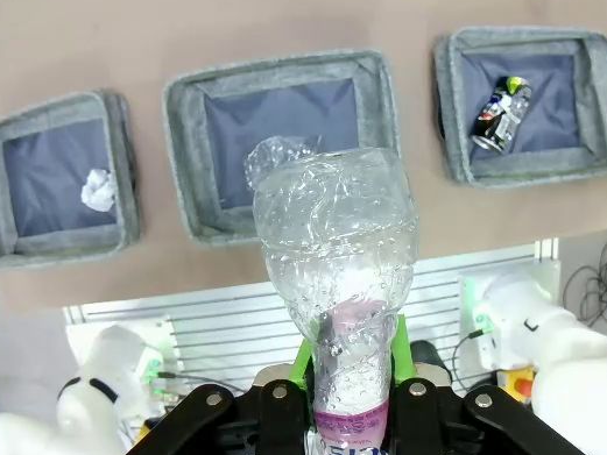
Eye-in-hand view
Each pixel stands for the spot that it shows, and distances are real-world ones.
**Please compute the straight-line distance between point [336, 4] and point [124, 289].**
approx. 53.7 cm

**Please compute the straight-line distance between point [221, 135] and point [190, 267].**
approx. 20.4 cm

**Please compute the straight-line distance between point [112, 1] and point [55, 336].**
approx. 162.0 cm

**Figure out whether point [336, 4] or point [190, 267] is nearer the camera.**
point [336, 4]

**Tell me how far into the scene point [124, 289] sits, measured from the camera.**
approx. 63.2 cm

